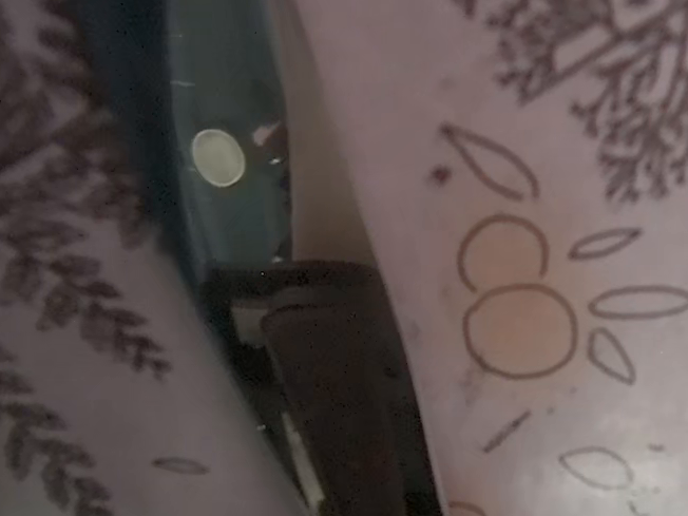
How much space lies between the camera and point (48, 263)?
69mm

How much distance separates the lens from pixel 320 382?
0.231 ft

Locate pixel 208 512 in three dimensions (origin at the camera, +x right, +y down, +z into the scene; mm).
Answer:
(-14, 26, 77)

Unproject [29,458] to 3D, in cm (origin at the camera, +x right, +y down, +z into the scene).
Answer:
(-3.0, 1.9, 7.7)

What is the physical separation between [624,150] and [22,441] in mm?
63

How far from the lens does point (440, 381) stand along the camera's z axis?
2.73 inches

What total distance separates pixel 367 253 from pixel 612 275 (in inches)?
0.90

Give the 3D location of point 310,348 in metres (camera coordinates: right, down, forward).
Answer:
(-0.003, 0.008, 0.069)

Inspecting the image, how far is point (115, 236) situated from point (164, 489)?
0.03 m

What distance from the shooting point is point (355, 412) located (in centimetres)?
7.1

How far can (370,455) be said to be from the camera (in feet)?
0.24

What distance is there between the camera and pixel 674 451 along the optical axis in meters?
0.07

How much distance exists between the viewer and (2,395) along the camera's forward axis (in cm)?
7.4

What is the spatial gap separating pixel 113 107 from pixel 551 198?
0.121 feet

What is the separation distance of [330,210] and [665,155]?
0.03 m

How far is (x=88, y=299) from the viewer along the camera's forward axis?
70 mm

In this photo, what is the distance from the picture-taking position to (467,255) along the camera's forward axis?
65 mm
